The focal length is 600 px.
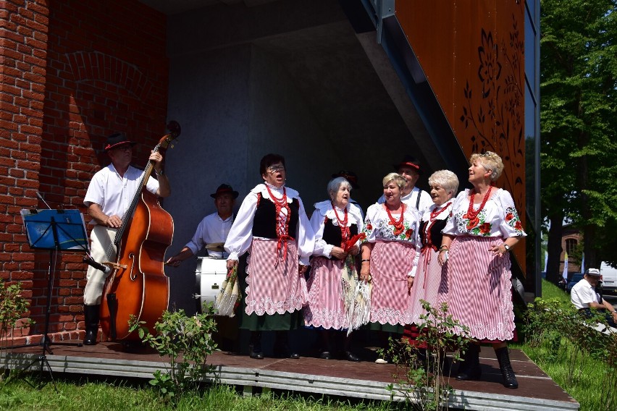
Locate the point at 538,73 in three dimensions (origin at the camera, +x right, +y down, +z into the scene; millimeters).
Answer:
(4748, -2729, 12469)

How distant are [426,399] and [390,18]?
3.43 metres

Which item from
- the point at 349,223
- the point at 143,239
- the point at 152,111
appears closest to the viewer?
the point at 143,239

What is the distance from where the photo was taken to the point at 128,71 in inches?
272

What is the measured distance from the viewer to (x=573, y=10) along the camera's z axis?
21.5 meters

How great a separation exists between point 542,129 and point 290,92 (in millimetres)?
15812

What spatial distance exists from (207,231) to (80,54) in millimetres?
2307

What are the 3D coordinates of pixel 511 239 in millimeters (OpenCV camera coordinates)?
(1526, 258, 4535)

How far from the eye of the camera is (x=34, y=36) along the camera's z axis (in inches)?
224

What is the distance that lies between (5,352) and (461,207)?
3.82 meters

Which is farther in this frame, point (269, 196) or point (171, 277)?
point (171, 277)

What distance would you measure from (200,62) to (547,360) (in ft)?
18.1

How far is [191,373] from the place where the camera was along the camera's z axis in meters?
4.32

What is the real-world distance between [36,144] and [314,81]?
3330mm

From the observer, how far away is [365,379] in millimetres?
4414

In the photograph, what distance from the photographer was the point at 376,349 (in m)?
7.05

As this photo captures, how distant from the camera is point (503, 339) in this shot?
4500 millimetres

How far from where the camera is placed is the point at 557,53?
22.1 metres

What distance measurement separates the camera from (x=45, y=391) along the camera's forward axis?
4.56 metres

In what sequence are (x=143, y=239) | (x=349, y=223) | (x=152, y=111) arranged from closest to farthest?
(x=143, y=239) < (x=349, y=223) < (x=152, y=111)

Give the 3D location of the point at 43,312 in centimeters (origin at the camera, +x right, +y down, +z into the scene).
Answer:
(-254, 103, 580)

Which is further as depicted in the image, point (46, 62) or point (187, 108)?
point (187, 108)

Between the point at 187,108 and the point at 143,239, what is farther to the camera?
the point at 187,108
